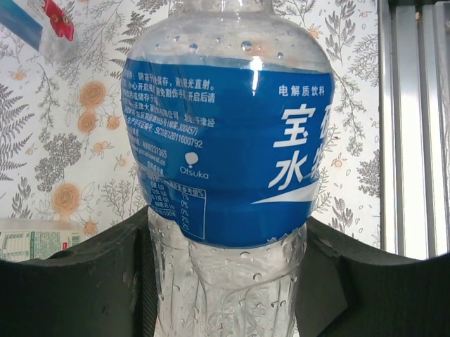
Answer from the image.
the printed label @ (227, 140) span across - 5.1 cm
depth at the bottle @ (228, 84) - 5.6 cm
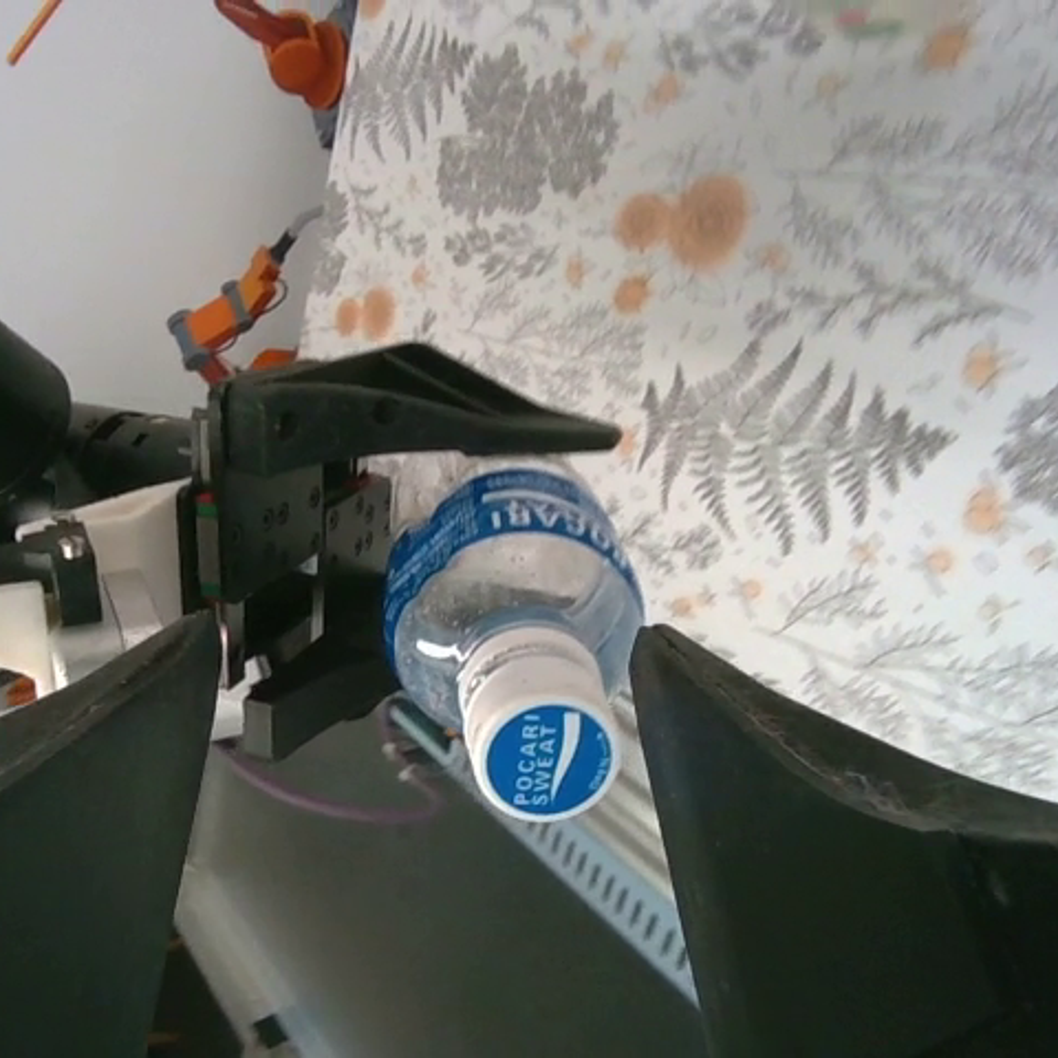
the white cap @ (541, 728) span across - 2.9 cm
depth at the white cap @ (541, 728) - 16.4 cm
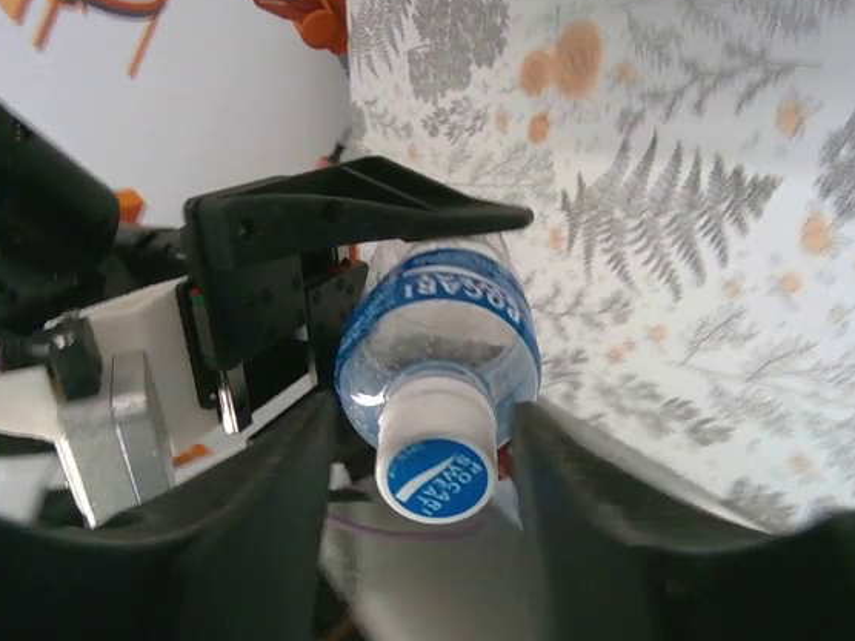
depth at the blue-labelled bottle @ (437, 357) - 16.8 cm
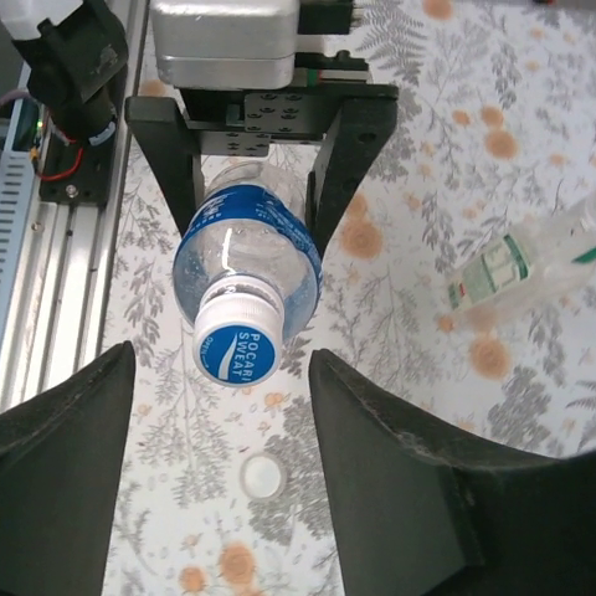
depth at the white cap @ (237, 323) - 15.4 cm
